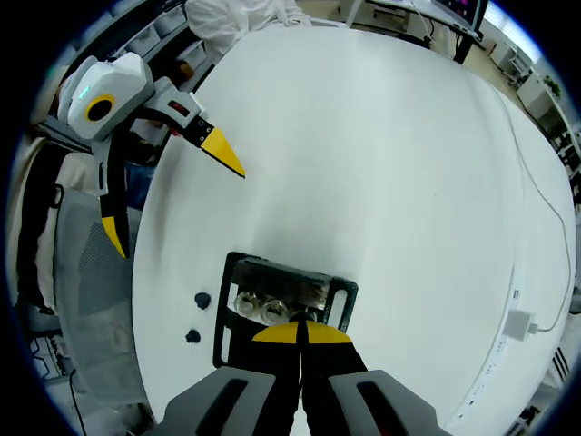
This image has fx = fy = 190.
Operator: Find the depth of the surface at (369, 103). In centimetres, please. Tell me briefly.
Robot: Approximately 19.8cm.
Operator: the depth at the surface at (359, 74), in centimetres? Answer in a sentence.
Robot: That's 20.7cm.
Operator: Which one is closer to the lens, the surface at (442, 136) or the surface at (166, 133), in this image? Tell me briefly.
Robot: Should be the surface at (442, 136).
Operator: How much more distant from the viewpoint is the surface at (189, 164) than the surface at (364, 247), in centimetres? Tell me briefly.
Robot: Around 4.1cm, I think.
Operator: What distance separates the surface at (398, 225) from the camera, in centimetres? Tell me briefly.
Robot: About 17.8cm from the camera.
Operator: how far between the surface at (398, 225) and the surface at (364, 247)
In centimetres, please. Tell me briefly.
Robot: Somewhere around 4.3cm.
